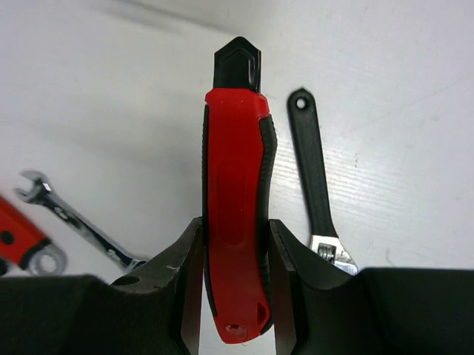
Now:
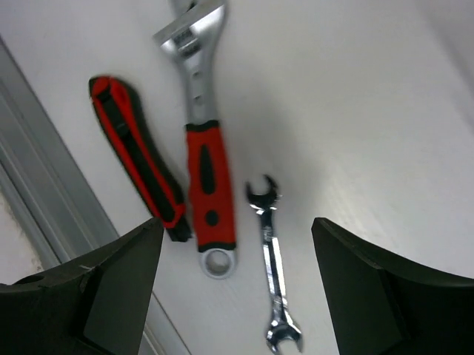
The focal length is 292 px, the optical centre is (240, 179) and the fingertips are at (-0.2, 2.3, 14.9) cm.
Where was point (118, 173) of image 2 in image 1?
out of view
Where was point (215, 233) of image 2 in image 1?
[20, 245]
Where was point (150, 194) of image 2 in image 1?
out of view
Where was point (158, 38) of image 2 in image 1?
out of view
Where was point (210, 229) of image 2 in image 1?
[13, 245]
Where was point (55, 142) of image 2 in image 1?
out of view
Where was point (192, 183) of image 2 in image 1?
out of view
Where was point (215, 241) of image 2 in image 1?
[26, 250]
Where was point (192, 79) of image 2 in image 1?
out of view
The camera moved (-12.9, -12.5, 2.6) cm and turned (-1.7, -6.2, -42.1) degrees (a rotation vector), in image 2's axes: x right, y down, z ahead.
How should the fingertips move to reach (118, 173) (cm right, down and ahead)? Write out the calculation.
In image 1: out of view, so can't triangulate
Depth by eye ≈ 26.0 cm
Right of the camera = (x - centre x) · depth / focal length = (118 - 240) · 26.0 / 292 = -10.9 cm
Down from the camera = (y - centre y) · depth / focal length = (173 - 179) · 26.0 / 292 = -0.5 cm
From the fingertips = (right, down, depth) - fingertips = (-10.9, -0.5, 26.0) - (-0.2, 2.3, 14.9) = (-10.7, -2.8, 11.1) cm
Between the fingers? no
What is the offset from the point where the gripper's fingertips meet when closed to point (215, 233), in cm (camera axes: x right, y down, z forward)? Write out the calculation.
In image 1: (20, 245)
Lens distortion: small
Corrected for the turn = (20, 245) rotated by (1.7, 6.2, 42.1) degrees = (78, 90)
Disparity in y = 90 - 233 = -143 px
Pixels from centre = 90 - 179 = -89 px
Depth = (focal length · move down - pixels from centre · move ahead) / disparity = (292 · (-12.5) - (-89) · 2.6) / (-143) = (-3650 - (-231.4)) / (-143) = -3418.6 / (-143) = 23.9 cm
Right of the camera = (x - centre x) · depth / focal length = (215 - 240) · 23.9 / 292 = -2.0 cm
Down from the camera = (y - centre y) · depth / focal length = (233 - 179) · 23.9 / 292 = 4.4 cm
From the fingertips = (right, down, depth) - fingertips = (-2.0, 4.4, 23.9) - (-0.2, 2.3, 14.9) = (-1.8, 2.1, 9.0) cm
Between the fingers? no
